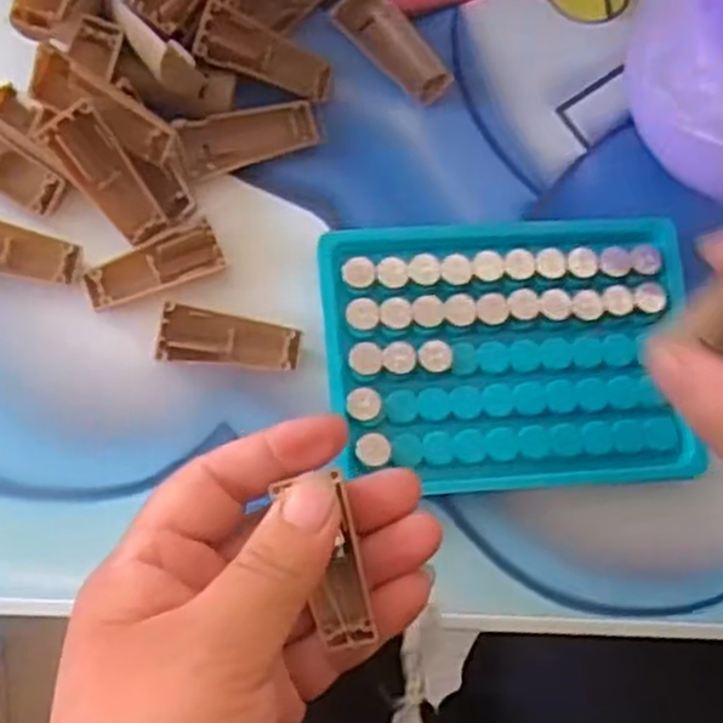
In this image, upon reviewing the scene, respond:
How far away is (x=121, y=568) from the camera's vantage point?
226 millimetres

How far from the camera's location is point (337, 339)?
1.008ft

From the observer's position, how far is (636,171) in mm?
346

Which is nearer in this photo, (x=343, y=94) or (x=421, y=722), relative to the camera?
(x=421, y=722)

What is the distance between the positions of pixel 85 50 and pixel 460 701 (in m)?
0.367

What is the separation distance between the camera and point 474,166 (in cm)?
34.3

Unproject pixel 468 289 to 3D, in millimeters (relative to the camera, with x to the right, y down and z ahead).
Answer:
(38, -25, 314)

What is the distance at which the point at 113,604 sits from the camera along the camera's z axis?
0.718 feet

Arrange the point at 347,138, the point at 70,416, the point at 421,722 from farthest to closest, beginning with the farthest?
the point at 347,138, the point at 70,416, the point at 421,722

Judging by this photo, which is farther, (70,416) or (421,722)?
(70,416)

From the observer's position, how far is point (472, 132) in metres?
0.347

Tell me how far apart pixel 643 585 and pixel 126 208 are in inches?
8.99

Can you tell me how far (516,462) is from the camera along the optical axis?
310 millimetres

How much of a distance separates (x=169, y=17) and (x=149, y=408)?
0.138m

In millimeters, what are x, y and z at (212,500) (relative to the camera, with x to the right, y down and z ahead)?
(-41, 39, 244)

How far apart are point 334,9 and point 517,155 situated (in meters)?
0.088

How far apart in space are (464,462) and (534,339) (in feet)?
0.170

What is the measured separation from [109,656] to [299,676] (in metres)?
0.068

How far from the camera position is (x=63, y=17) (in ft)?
1.015

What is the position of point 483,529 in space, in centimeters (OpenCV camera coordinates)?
(4.3, 5.9, 31.0)

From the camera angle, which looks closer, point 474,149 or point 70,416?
point 70,416

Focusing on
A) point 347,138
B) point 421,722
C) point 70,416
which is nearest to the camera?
point 421,722

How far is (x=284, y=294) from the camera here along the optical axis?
12.39 inches
